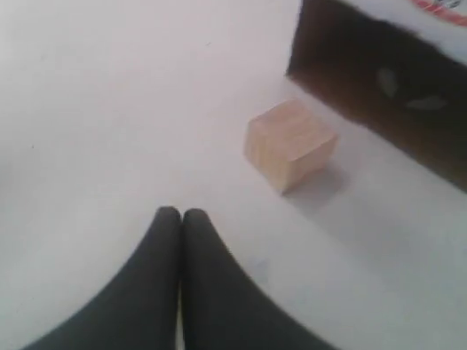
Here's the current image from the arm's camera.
How far would my fingertips travel in a straight line to get to the cube? In millimeters, please. No need to be exact. Answer in JSON. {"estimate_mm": 306}
